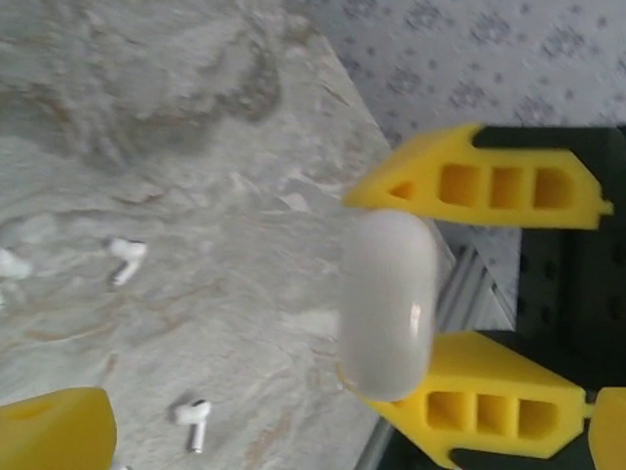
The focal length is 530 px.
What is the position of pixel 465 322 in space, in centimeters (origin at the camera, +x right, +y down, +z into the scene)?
(19.5, 11.2, 66.7)

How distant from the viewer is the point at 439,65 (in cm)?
68.3

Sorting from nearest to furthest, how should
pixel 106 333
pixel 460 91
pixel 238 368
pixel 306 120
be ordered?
pixel 106 333, pixel 238 368, pixel 306 120, pixel 460 91

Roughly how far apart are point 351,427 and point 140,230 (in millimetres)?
242

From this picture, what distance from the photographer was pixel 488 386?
126mm

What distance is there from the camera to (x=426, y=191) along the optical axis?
134 millimetres

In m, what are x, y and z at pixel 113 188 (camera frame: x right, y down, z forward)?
(-0.134, -0.031, 0.359)

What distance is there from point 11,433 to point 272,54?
52.7 cm

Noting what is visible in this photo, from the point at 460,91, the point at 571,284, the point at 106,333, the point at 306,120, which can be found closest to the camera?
the point at 571,284

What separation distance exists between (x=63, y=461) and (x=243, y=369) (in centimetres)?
31.4

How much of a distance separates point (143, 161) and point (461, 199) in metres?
0.30

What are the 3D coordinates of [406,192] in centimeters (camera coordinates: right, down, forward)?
(2.4, -1.1, 13.6)

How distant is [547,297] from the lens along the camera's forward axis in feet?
0.50

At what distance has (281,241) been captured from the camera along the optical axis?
18.40 inches

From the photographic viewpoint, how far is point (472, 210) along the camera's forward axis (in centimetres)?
13.7

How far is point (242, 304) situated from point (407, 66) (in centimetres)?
44.5

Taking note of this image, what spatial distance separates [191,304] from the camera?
0.37 metres

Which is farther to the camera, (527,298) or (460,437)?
(527,298)

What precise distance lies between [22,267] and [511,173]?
272mm

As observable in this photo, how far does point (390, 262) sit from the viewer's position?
11.9 cm

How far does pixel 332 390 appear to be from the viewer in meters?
0.45

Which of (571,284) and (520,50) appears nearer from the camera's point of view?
(571,284)

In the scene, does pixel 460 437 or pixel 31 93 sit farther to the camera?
pixel 31 93
